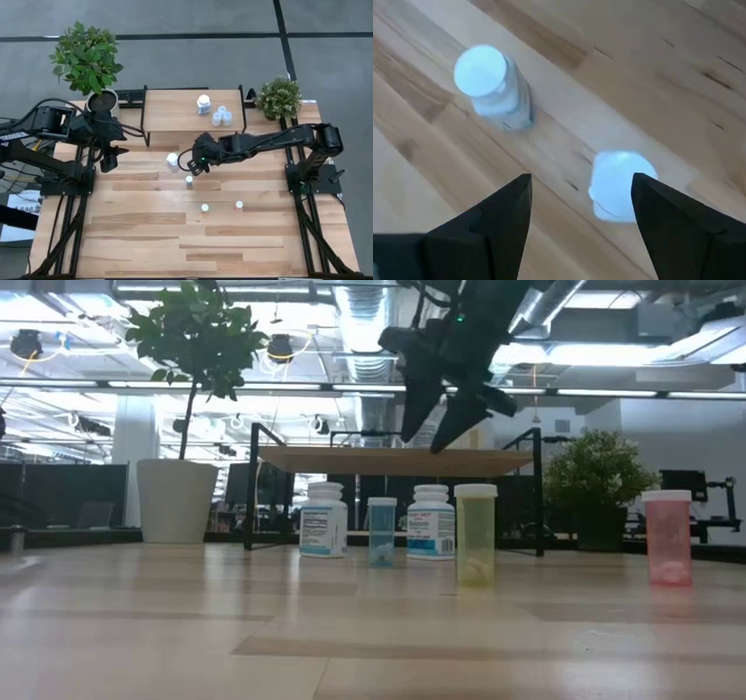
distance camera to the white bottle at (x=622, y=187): 15 centimetres
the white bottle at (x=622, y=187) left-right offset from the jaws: 3 centimetres right
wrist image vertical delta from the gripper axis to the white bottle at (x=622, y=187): 2 centimetres down
